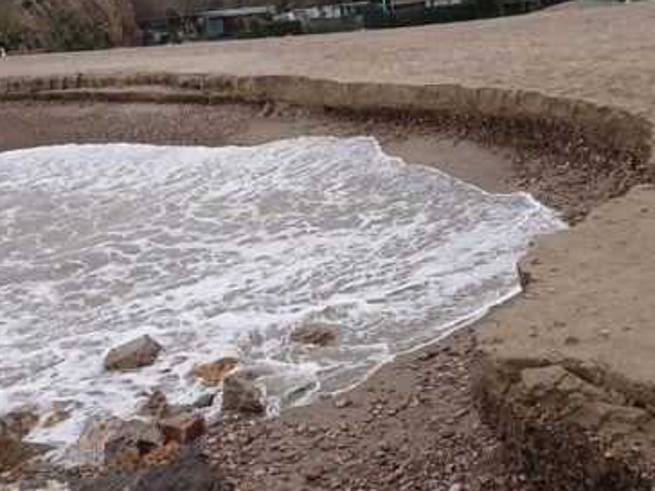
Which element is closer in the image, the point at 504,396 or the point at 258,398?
the point at 504,396

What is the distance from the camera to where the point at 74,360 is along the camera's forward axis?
5.65 metres

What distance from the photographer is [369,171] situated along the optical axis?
10.0 m

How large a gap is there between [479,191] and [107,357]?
448 cm

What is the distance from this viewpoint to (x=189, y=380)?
5090mm

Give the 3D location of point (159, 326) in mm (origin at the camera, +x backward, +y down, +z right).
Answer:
(-6082, 583, -1213)

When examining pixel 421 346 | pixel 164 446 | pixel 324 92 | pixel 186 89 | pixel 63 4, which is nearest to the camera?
pixel 164 446

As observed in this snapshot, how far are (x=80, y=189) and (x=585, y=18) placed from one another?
14373 mm

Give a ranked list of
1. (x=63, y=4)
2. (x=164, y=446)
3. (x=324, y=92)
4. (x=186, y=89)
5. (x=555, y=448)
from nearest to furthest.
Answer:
(x=555, y=448) → (x=164, y=446) → (x=324, y=92) → (x=186, y=89) → (x=63, y=4)

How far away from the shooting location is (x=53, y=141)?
16.1 m

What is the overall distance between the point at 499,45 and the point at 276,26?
1999cm

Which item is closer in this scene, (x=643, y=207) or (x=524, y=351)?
(x=524, y=351)

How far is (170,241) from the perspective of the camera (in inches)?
331

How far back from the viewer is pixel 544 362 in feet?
11.2

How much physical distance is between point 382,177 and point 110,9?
27708 mm

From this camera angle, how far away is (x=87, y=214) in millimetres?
10052

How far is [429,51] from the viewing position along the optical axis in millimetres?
16681

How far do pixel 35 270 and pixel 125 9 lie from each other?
96.8ft

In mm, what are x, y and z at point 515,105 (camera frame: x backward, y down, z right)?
(-9754, -1633, 2187)

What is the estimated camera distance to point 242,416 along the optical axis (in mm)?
4453

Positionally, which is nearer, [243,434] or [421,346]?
[243,434]

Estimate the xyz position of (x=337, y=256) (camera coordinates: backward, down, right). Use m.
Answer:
(-7.17, 0.09, 0.08)

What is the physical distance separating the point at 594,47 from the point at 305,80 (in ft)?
15.3
